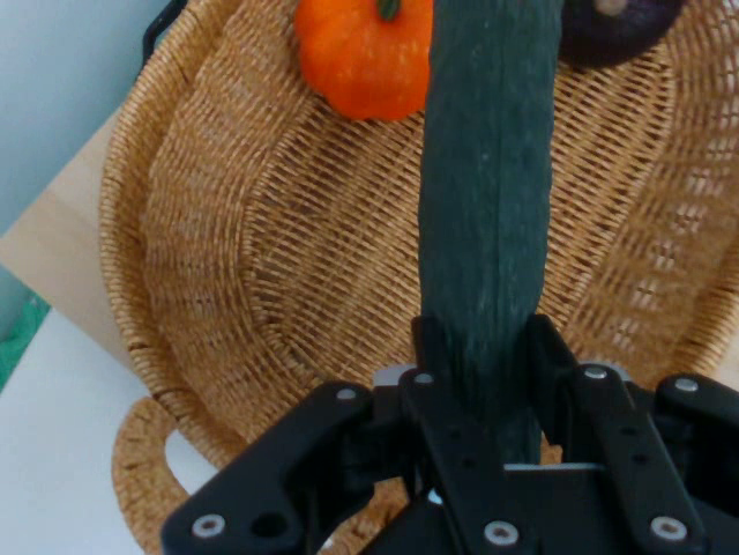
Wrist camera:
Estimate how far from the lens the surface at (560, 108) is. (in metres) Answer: About 0.376 m.
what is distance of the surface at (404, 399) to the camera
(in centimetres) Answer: About 14.1 cm.
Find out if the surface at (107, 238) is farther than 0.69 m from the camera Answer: No.
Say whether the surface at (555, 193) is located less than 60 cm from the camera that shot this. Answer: Yes.
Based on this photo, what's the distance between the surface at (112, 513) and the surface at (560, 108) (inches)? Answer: About 12.1 in.
